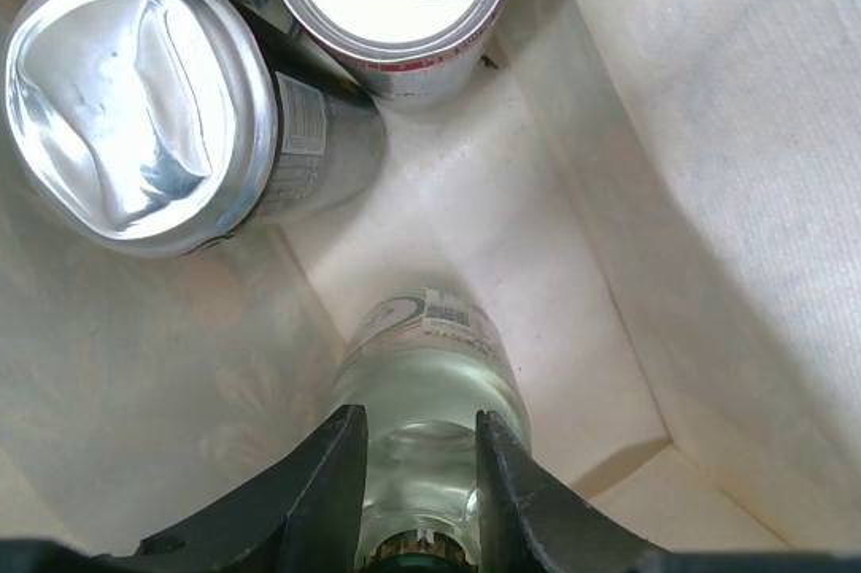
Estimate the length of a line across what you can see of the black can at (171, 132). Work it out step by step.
Actual span ≈ 5.4 cm
Opposite edges: (98, 242), (251, 14)
Span in the image = √((251 − 98)² + (242 − 14)²) = 275 px
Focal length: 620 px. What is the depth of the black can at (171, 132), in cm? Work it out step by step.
Distance from the camera = focal length × actual span ÷ span in the image = 620 × 5.4 ÷ 275 = 12.2 cm
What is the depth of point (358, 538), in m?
0.12
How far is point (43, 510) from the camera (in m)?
0.12
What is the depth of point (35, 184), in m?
0.12
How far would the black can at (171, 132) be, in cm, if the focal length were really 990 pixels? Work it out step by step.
Distance from the camera = focal length × actual span ÷ span in the image = 990 × 5.4 ÷ 275 = 19.4 cm
